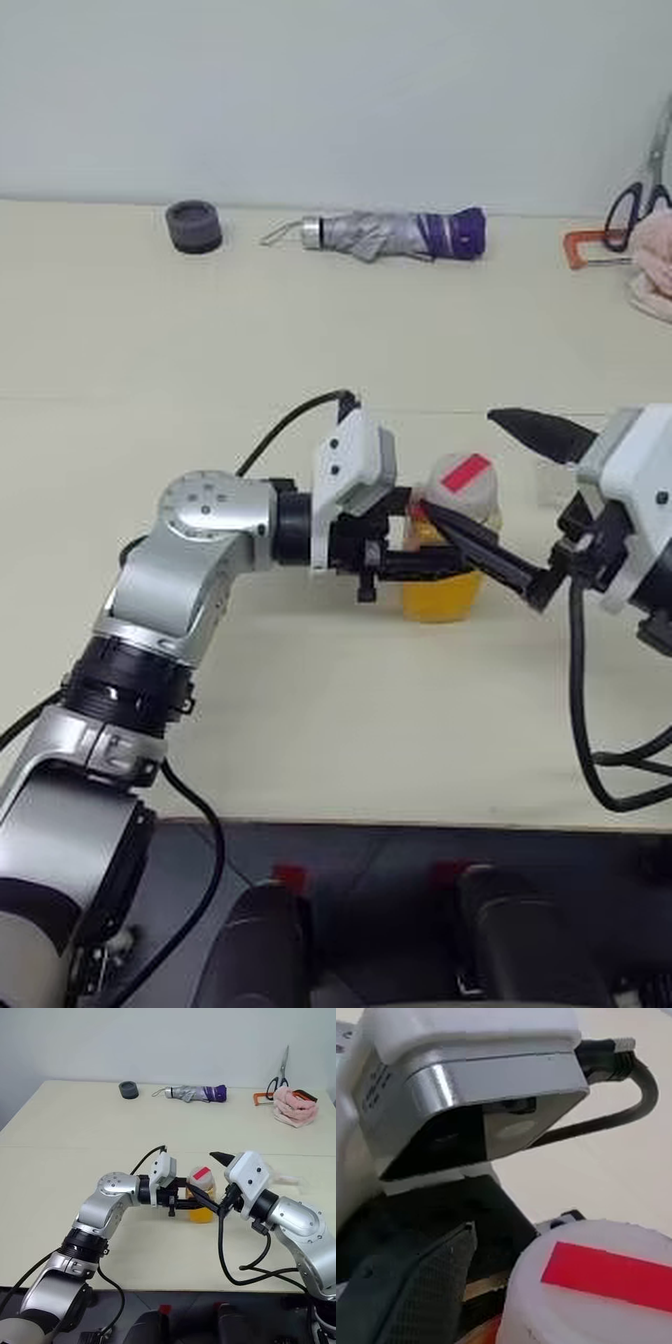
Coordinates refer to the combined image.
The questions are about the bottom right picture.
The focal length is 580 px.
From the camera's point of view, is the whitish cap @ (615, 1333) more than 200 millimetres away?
no
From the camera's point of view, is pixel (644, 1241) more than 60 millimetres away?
yes
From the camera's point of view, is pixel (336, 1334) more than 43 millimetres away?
yes
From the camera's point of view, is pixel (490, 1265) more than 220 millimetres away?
no
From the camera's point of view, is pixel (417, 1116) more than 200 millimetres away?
no
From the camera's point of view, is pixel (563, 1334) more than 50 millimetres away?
yes
